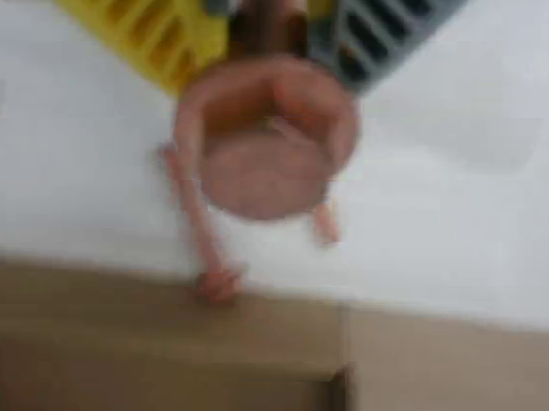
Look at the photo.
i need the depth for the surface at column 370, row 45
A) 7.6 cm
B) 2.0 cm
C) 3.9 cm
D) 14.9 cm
A) 7.6 cm
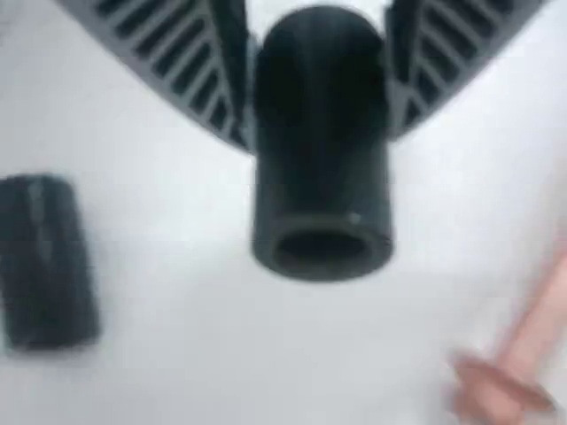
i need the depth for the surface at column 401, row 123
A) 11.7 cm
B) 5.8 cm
A) 11.7 cm
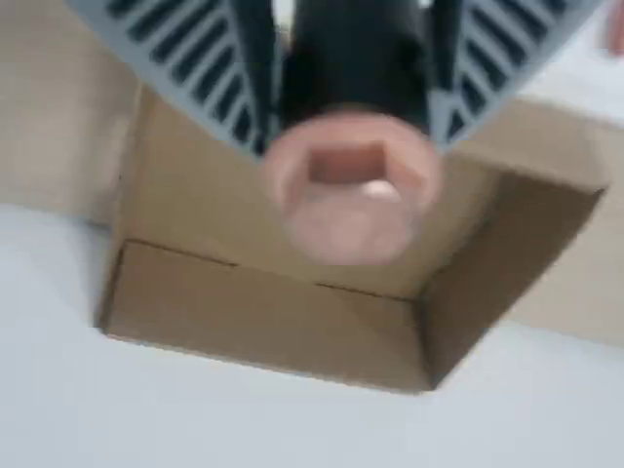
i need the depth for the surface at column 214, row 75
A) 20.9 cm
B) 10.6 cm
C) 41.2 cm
B) 10.6 cm
